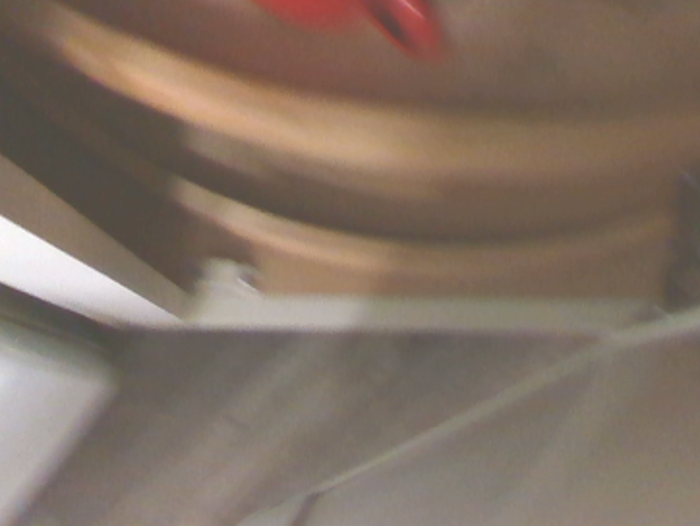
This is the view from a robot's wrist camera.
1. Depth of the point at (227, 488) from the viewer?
867mm
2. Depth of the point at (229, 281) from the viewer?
786mm
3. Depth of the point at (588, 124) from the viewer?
430mm
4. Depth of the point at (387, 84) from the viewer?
452mm
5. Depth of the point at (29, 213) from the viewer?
415mm
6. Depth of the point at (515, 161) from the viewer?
431mm
